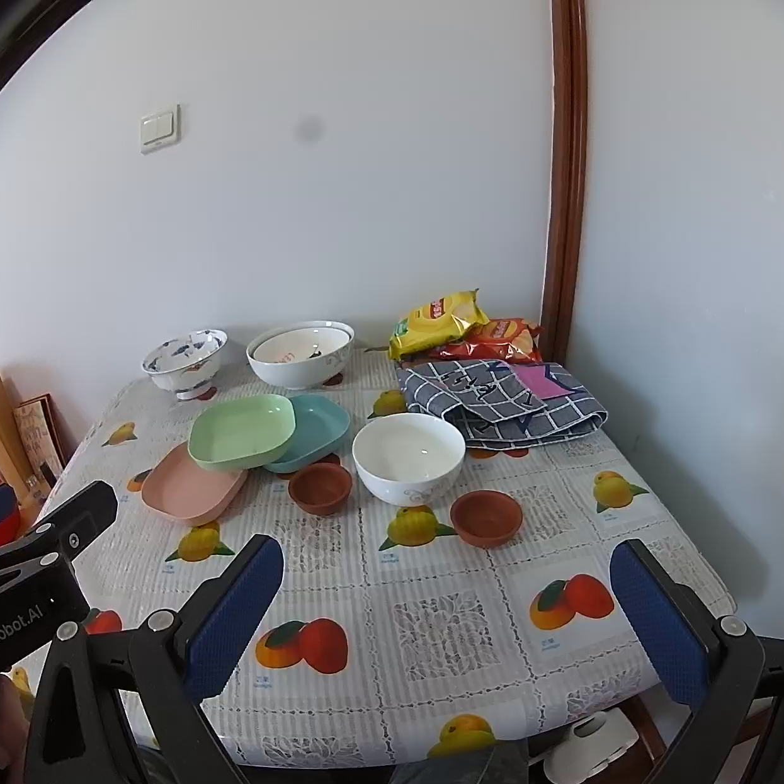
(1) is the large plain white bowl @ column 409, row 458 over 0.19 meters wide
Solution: no
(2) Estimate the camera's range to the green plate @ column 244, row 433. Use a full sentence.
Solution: As far as I can tell, the green plate @ column 244, row 433 is 0.467 meters from the camera.
